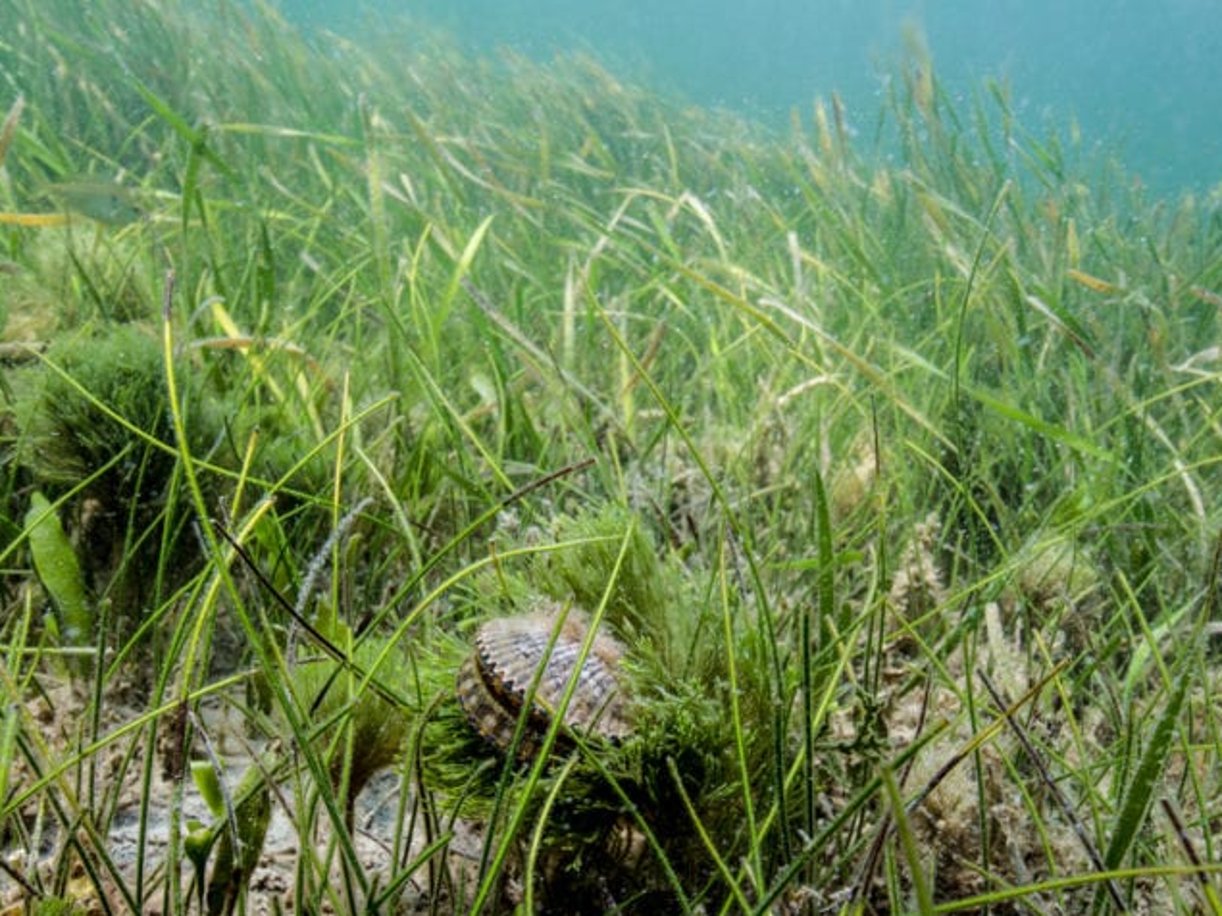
From the camera, how far is the scallop shell at (x=543, y=680)? Give it in cm.
Answer: 37.2 cm
What's the actual width across the scallop shell at (x=543, y=680)? Give it in cm.
Answer: 5.5 cm
